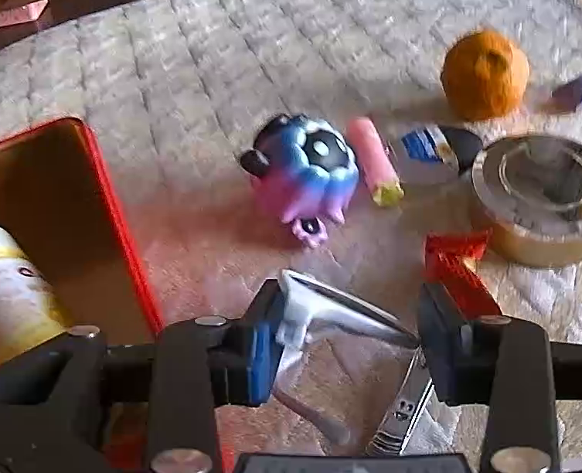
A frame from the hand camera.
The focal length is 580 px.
In camera coordinates, pixel x=51, y=236 has a depth of 29.5cm.
From the lens, pixel x=573, y=327 is about 22.9cm away.
Pixel x=4, y=60 appears at a camera distance of 43.3cm.
Judging by eye, pixel x=85, y=159 is 28.4cm from the camera.
The vector from pixel x=4, y=60 to pixel x=573, y=327 has a length of 45.8cm.
